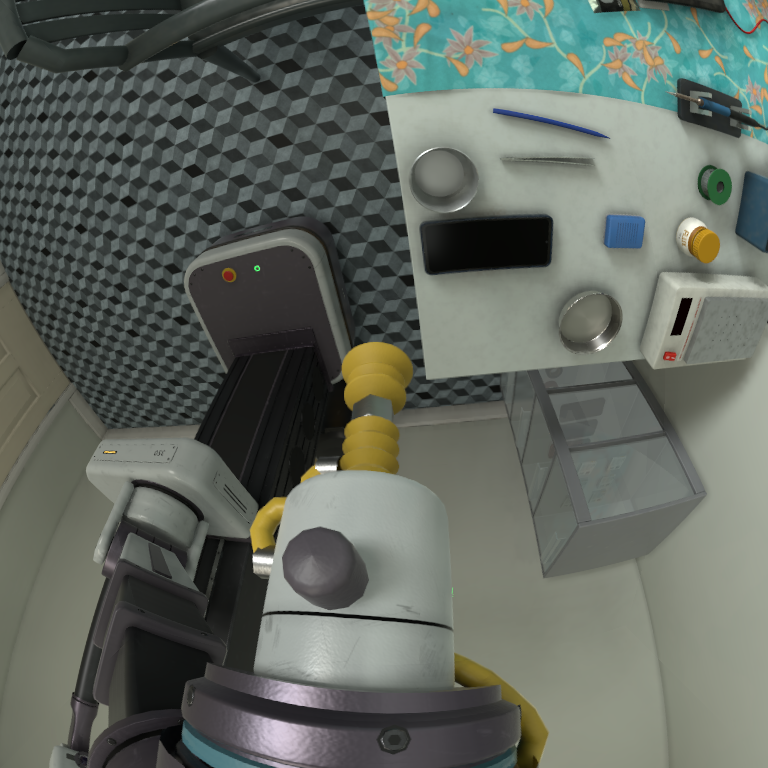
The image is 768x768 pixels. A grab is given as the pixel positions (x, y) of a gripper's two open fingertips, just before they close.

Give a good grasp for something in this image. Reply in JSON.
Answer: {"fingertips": [[706, 206], [716, 160]]}

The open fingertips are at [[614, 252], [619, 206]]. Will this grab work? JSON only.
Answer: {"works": true}

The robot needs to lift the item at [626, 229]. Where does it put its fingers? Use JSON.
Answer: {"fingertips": [[619, 253], [624, 206]]}

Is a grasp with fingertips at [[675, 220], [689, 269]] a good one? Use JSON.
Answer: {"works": false, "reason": "slips"}

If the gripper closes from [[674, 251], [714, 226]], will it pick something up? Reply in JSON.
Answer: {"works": true}

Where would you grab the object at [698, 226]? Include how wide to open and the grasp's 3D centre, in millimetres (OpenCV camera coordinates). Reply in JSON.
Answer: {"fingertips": [[684, 260], [704, 216]], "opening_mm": 75, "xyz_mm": [436, -204, 337]}

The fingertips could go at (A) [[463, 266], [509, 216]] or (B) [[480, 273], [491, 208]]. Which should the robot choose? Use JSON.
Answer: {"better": "B", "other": "too_narrow"}

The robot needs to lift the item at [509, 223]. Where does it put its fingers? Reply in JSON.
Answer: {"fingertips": [[485, 207], [488, 273]]}

